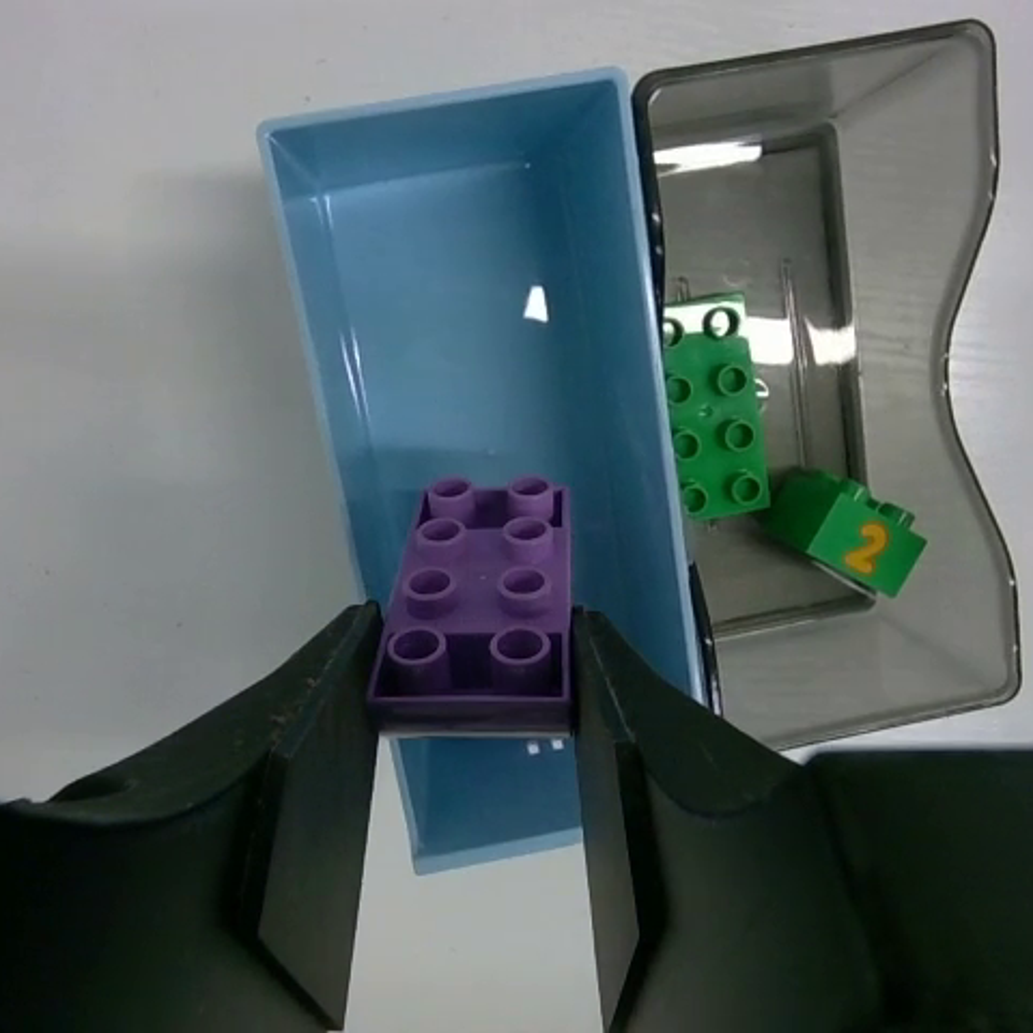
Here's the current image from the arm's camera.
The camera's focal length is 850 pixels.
To shrink the gap between the purple brick at pixel 474,640 and the small green brick at pixel 709,371, which way in the picture should the purple brick at pixel 474,640 be slid, right or left?
Answer:
right
If this image were displayed normally, would the small green brick at pixel 709,371 show up on the right or left half?
Answer:
right
To focus on the purple brick at pixel 474,640 instead of the small green brick at pixel 709,371, should a photographer set the lens nearer or farther?
Answer:
nearer
